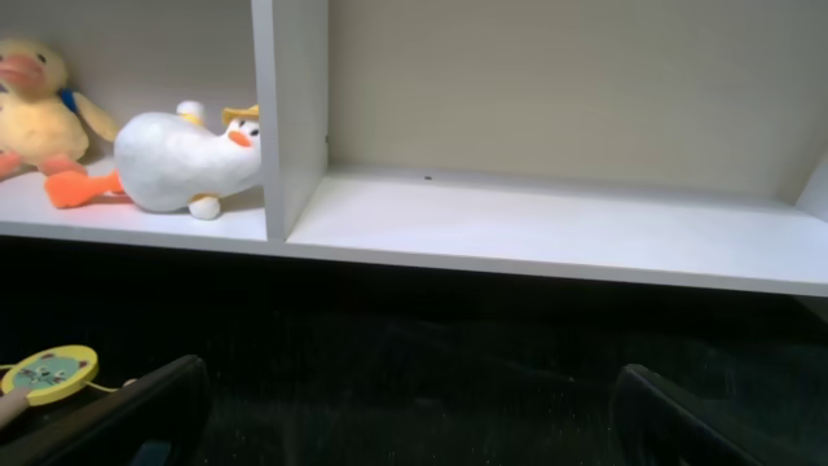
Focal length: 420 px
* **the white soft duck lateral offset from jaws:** left 20.8 cm
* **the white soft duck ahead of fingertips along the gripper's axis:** 24.3 cm
